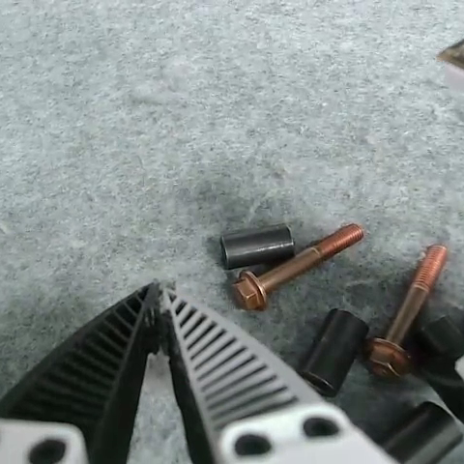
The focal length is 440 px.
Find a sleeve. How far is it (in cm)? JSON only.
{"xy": [257, 246], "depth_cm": 20.6}
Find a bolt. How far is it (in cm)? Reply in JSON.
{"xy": [296, 266], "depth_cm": 20.3}
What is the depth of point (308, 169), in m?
0.246
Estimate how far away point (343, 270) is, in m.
0.209
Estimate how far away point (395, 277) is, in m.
0.205
